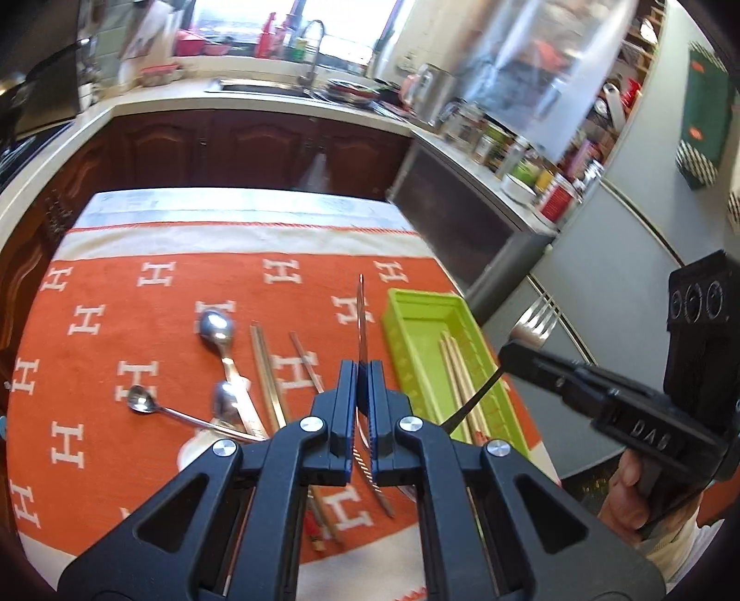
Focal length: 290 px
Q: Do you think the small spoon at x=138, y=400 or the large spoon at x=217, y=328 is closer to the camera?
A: the small spoon
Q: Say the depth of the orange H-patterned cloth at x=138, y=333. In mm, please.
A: 238 millimetres
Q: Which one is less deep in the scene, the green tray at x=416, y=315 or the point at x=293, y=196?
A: the green tray at x=416, y=315
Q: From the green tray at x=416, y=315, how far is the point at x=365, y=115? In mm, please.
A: 843 millimetres
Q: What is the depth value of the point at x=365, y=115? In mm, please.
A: 896 millimetres
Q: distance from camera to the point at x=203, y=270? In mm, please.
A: 330 millimetres
